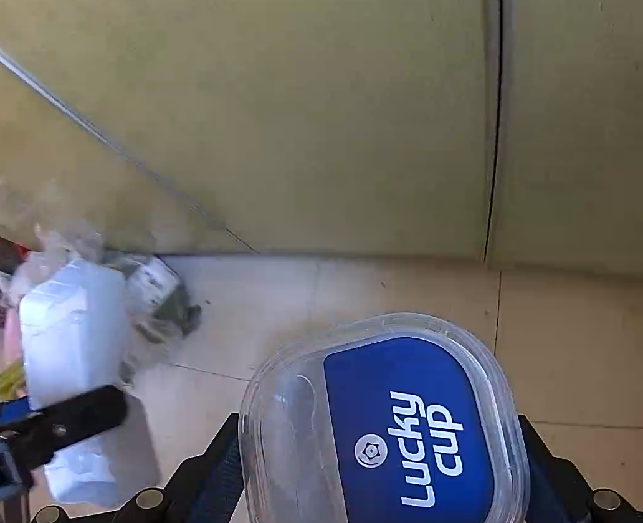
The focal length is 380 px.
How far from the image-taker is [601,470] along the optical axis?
0.297 metres

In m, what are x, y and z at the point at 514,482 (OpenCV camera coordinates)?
(0.050, 0.057, 0.078)

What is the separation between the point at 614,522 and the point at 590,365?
14.84 inches

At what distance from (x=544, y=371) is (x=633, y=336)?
4.92 inches

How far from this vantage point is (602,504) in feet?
0.175

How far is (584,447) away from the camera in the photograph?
313 mm

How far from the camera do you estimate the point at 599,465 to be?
0.300 metres

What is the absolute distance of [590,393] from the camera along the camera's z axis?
0.327 meters

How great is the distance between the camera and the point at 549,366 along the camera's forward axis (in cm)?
35.1

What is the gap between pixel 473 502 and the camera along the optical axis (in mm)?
78

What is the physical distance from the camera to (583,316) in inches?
13.84

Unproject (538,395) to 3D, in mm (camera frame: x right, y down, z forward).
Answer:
(234, 140, 346)

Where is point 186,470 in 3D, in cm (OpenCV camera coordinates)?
(-3.6, 5.1, 8.2)

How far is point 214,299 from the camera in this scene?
535 mm
